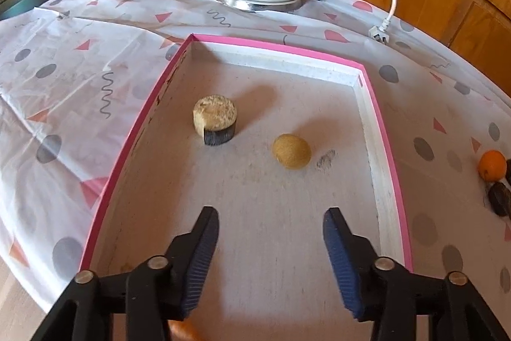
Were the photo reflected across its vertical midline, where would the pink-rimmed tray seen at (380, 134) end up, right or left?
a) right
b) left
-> b
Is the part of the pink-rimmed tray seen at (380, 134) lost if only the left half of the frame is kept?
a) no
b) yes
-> b
